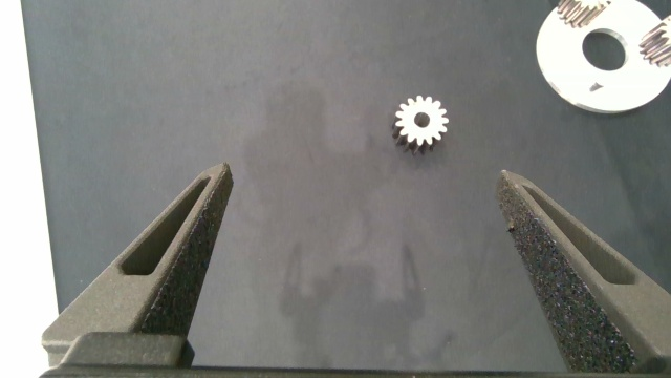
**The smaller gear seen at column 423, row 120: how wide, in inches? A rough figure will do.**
2

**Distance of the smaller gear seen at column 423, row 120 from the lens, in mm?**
341

